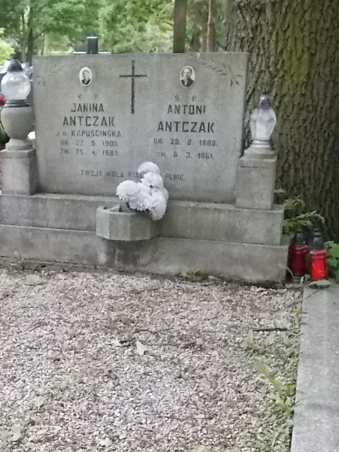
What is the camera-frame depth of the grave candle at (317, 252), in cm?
361.8
